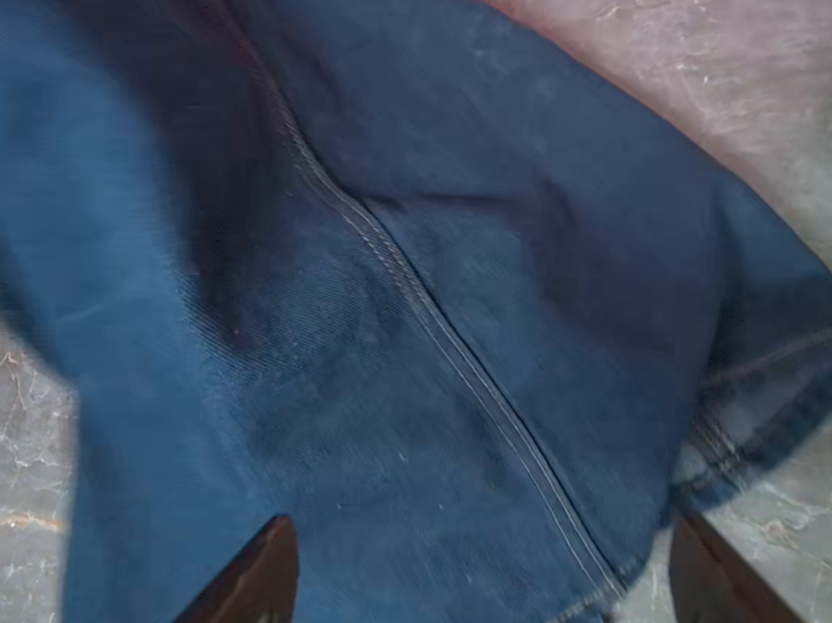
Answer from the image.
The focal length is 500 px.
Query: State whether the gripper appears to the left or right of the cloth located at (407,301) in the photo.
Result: right
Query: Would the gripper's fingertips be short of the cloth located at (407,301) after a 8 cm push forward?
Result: yes
